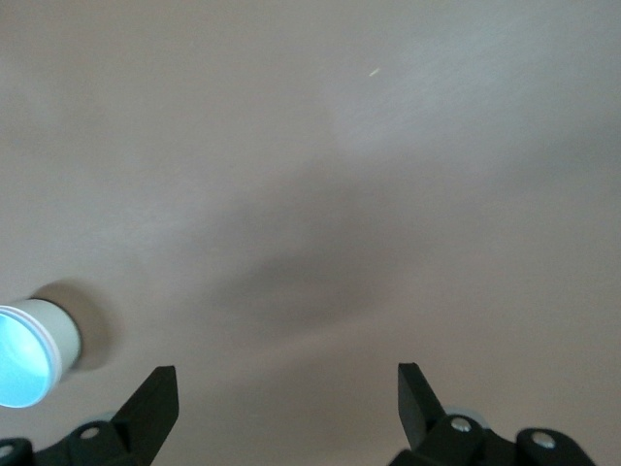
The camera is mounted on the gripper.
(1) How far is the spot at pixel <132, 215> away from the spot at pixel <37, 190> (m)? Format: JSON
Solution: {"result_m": 0.123}
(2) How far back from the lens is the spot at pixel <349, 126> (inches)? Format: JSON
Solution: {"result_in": 13.6}
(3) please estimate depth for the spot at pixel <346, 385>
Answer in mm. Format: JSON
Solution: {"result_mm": 412}
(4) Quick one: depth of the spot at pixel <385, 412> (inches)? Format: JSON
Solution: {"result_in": 16.2}
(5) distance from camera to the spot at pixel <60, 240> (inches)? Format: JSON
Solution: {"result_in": 17.3}
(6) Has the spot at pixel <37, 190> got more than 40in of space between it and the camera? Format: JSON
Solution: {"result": false}
